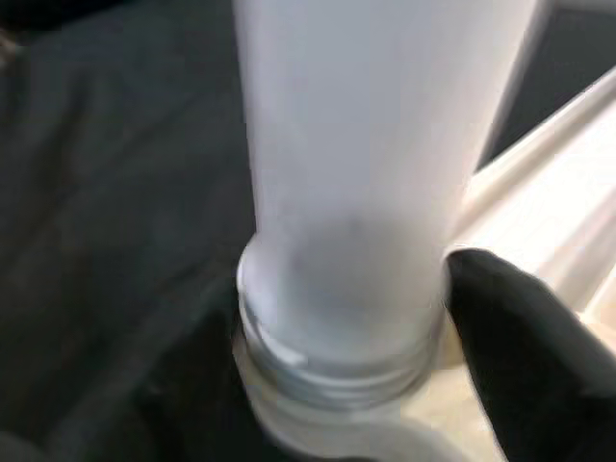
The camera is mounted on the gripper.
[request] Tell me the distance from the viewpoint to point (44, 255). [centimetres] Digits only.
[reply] 16.7
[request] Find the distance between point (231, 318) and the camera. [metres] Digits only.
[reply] 0.075
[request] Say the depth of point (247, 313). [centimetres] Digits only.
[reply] 8.1
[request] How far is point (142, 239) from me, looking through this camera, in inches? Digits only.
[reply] 6.9
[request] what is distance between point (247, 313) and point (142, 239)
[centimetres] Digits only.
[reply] 11.4
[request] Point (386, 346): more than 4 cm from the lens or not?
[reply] Yes.
